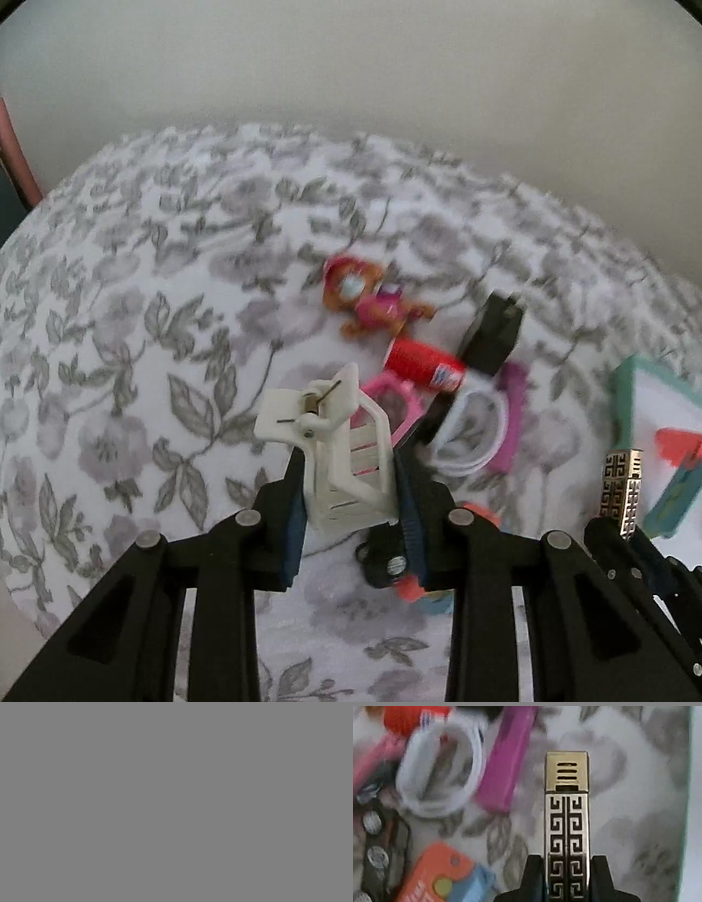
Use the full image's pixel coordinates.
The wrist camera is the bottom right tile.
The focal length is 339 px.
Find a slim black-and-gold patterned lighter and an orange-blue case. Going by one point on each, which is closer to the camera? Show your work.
Slim black-and-gold patterned lighter: pixel (567, 857), depth ≈ 10.2 cm
Orange-blue case: pixel (436, 895), depth ≈ 15.1 cm
Comparison: 10.2 < 15.1
Closer: slim black-and-gold patterned lighter
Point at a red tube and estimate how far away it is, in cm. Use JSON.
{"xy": [414, 714], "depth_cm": 20.1}
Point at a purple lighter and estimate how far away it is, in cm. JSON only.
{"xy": [510, 752], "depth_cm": 19.5}
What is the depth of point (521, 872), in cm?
17.2
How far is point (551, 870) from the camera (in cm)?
10.2
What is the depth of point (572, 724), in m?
0.208
